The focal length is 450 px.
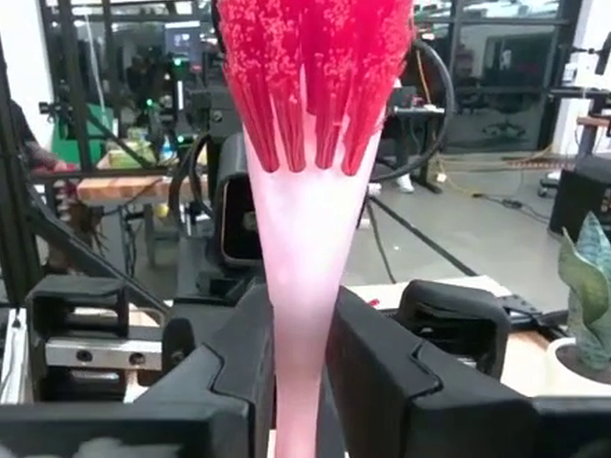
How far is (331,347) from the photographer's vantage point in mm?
97

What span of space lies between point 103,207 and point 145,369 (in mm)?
1620

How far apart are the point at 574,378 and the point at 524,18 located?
5.239m

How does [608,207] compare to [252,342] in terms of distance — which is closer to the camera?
[252,342]

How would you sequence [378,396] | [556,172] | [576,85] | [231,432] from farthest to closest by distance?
[556,172] → [576,85] → [378,396] → [231,432]

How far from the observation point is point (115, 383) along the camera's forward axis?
0.175 m

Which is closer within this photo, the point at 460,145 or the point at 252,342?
the point at 252,342

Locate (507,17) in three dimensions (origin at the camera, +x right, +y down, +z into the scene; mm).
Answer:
(2058, -2174, 4817)

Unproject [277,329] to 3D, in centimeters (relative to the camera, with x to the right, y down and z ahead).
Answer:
(-0.6, 2.1, 9.5)

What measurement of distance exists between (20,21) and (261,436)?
13.615 ft

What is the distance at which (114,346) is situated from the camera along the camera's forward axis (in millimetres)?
169

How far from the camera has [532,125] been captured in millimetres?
5078

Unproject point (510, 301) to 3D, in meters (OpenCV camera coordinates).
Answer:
(0.334, 0.120, 0.771)

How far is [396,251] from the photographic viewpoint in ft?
10.522

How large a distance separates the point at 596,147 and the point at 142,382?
444.3 cm

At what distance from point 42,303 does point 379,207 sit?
3969mm

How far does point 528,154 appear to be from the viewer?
5116 millimetres

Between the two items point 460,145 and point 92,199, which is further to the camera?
point 460,145

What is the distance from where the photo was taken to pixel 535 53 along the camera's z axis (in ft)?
16.053

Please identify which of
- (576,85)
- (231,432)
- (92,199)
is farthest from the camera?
(576,85)

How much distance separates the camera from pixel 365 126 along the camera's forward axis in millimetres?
84

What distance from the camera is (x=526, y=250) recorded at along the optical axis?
325.8 centimetres

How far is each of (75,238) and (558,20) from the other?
551.5 centimetres
